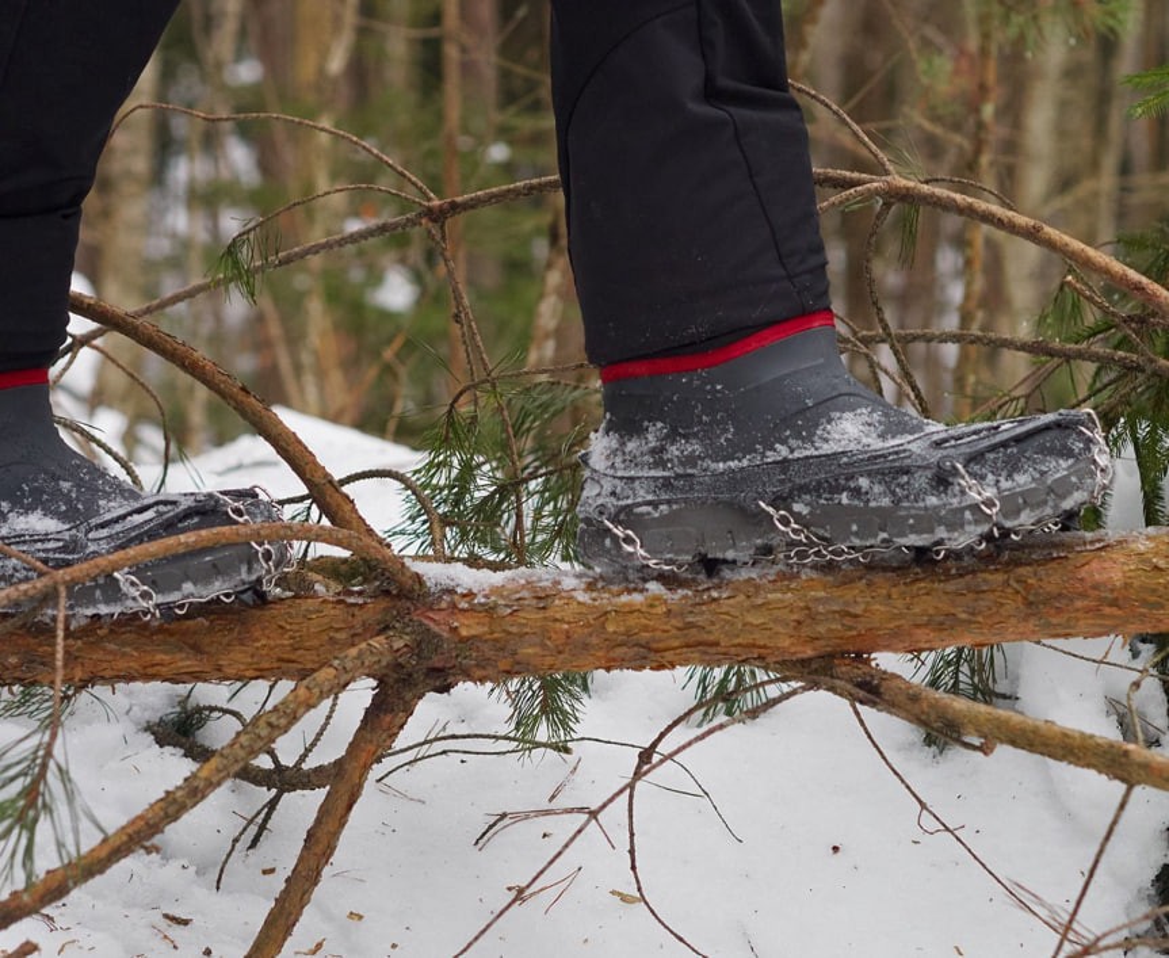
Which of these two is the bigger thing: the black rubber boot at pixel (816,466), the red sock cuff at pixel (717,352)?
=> the black rubber boot
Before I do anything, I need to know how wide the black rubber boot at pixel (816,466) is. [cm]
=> 12.6 cm
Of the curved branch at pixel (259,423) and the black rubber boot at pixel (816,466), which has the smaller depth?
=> the black rubber boot
